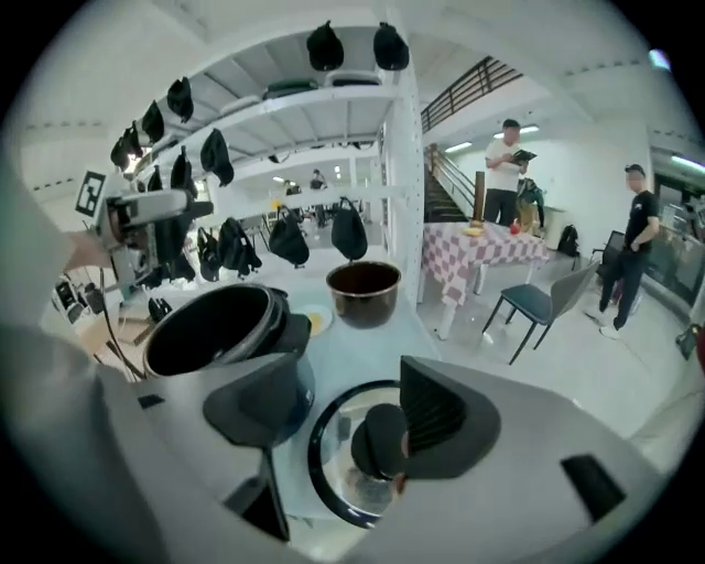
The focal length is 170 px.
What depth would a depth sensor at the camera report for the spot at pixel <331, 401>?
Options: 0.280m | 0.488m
0.280m
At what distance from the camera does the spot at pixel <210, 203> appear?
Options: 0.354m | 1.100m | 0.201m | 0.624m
0.201m
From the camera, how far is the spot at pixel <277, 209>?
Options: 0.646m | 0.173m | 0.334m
0.646m
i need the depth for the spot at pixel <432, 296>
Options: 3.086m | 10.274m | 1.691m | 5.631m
1.691m
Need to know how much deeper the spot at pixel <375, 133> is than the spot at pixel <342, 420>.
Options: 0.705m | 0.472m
0.705m
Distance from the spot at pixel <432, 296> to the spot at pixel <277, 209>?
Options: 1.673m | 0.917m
1.673m
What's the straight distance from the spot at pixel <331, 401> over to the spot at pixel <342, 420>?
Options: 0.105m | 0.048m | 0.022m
0.048m
